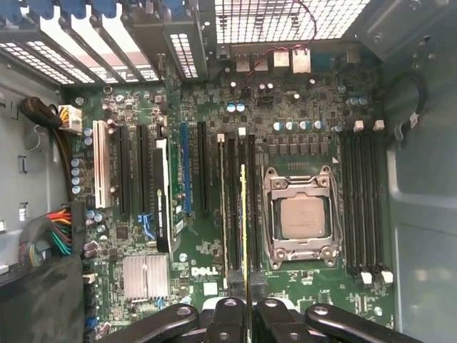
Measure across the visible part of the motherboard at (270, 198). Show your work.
True size ≈ 30.5 cm
Edges: (85, 203), (386, 195)
Size in pixels = √((386 − 85)² + (203 − 195)²) = 301 px
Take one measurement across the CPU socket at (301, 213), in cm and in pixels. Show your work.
True size ≈ 8.4 cm
Edges: (300, 176), (303, 259)
Size in pixels = √((303 − 300)² + (259 − 176)²) = 83 px
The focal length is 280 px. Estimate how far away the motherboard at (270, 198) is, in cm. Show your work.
Depth = focal length × true size / size in pixels = 280 × 30.5 / 301 = 28.4 cm
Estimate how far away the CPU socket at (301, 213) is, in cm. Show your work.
Depth = focal length × true size / size in pixels = 280 × 8.4 / 83 = 28.3 cm
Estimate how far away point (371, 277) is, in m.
0.271
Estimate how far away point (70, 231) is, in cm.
26.7
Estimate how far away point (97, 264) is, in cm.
28.7
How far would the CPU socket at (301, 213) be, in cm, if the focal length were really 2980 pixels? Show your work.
Depth = focal length × true size / size in pixels = 2980 × 8.4 / 83 = 301.6 cm
